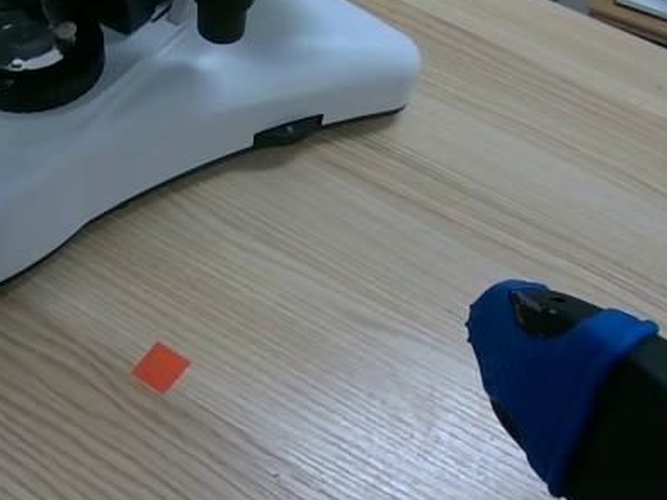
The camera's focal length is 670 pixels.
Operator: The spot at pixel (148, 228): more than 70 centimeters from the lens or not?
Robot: no
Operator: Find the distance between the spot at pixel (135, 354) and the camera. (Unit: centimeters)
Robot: 29.1 centimeters
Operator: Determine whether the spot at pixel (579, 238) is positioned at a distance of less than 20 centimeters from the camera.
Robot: no
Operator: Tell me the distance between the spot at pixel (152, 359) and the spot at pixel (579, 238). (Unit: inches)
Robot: 9.4 inches
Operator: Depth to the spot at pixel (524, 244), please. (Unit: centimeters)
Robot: 37.1 centimeters
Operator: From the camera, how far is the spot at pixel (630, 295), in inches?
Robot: 14.4 inches
